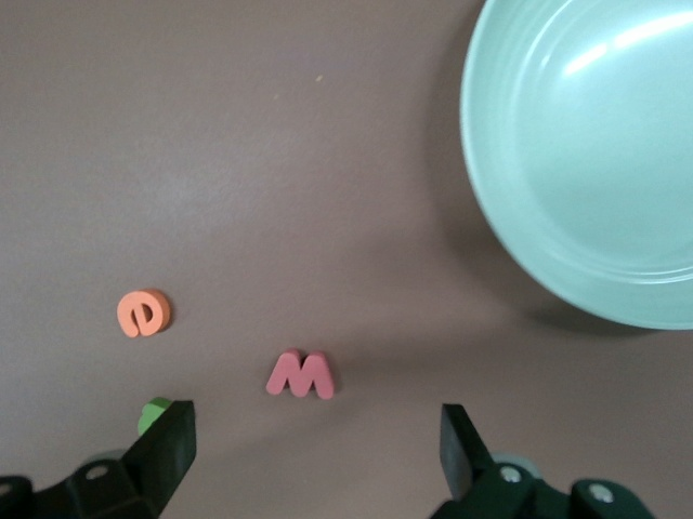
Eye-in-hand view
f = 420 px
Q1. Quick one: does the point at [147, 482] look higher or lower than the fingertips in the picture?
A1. Lower

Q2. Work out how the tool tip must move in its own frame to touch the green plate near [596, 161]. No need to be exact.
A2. 0.13 metres to the right; 0.10 metres up; 0.05 metres forward

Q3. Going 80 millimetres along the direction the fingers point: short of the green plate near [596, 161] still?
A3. No

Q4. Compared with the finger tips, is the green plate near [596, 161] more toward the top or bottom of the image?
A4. Top

